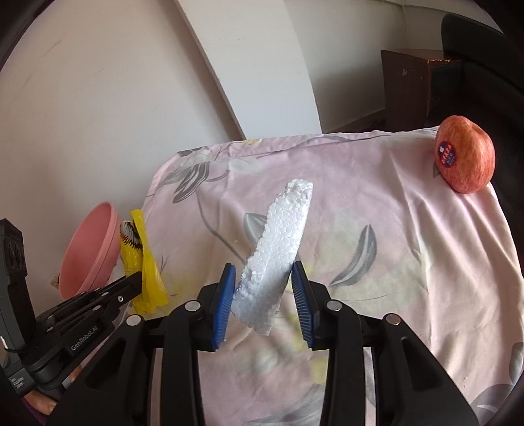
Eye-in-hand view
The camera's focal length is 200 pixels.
To slide the white polystyrene foam strip at pixel [278, 248] toward the floral-clothed worktop at pixel [376, 203], which way do I push it, left or right, from the camera's view?
right
Is there more horizontal room between the floral-clothed worktop at pixel [376, 203] and the left edge of the photo than between it and the right edge?
yes
